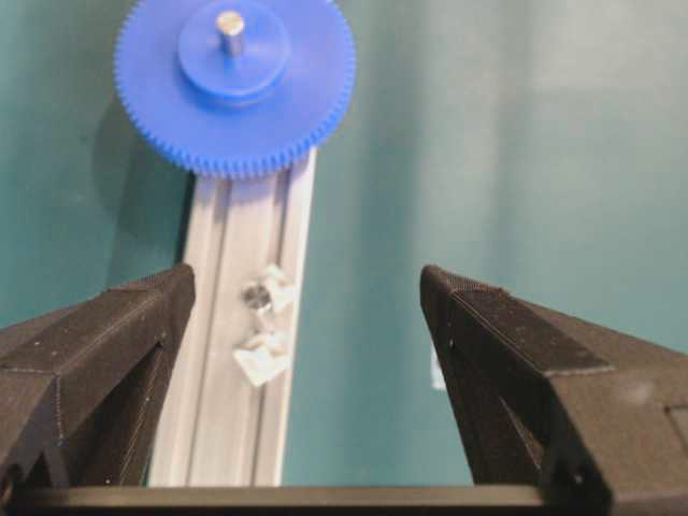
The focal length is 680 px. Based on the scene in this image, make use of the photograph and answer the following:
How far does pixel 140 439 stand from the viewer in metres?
0.129

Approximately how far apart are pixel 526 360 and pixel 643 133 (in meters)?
0.356

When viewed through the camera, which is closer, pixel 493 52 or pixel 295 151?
pixel 295 151

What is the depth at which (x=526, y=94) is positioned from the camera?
41.5cm

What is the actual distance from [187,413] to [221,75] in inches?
6.26

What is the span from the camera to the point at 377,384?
348 millimetres

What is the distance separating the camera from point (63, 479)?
0.097 m

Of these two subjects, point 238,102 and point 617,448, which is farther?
point 238,102

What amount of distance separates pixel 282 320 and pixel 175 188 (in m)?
0.106

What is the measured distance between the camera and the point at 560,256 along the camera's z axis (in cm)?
38.0

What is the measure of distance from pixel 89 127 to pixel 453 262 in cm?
21.8

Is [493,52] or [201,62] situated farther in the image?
[493,52]

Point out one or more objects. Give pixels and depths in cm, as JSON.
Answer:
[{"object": "large gear", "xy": [233, 87], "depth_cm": 32.2}]

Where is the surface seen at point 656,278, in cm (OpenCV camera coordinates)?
(18.0, 1.4, 37.9)

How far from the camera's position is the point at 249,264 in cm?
33.8

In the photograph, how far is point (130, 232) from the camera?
1.211 feet

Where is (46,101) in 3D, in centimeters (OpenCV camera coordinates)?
(-16.4, -8.7, 39.2)

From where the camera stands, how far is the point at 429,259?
37.5 cm
